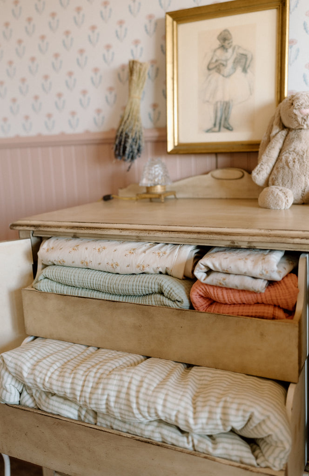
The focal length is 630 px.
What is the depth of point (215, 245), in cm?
149.8
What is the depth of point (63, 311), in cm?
165.8
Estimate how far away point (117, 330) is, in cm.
159.3
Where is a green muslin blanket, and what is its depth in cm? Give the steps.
Location: (116, 286)
Edge pixels: (36, 279), (189, 293)
Apparent span = sqrt((189 - 36)^2 + (293 - 279)^2) = 154 px
Actual span: about 38.9 cm
Distance from the camera = focal length * actual span / apparent span = 630 * 38.9 / 154 = 159.1 cm
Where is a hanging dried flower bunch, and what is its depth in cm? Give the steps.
Location: (132, 116)
Edge pixels: (128, 170), (138, 61)
Apparent span = sqrt((138 - 128)^2 + (170 - 61)^2) = 109 px
Actual span: about 36.4 cm
Distance from the camera = focal length * actual span / apparent span = 630 * 36.4 / 109 = 210.4 cm
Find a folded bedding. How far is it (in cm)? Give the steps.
Location: (121, 256)
Edge pixels: (39, 251), (197, 261)
Apparent span = sqrt((197 - 39)^2 + (261 - 251)^2) = 158 px
Actual span: about 40.0 cm
Distance from the camera = focal length * actual span / apparent span = 630 * 40.0 / 158 = 159.5 cm
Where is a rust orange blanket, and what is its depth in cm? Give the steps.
Location: (249, 299)
Edge pixels: (191, 300), (296, 299)
Apparent span = sqrt((296 - 191)^2 + (300 - 299)^2) = 105 px
Actual span: about 24.5 cm
Distance from the camera = focal length * actual span / apparent span = 630 * 24.5 / 105 = 147.0 cm
